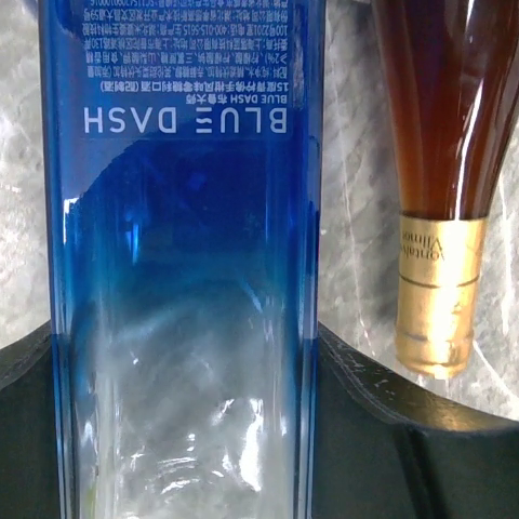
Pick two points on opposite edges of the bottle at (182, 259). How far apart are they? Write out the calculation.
True span ≈ 5.8 cm
Opposite edges: (49, 259), (316, 259)
Apparent span = 316 − 49 = 267 px
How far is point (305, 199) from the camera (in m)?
0.100
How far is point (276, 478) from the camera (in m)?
0.110
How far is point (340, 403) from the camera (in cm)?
9.2
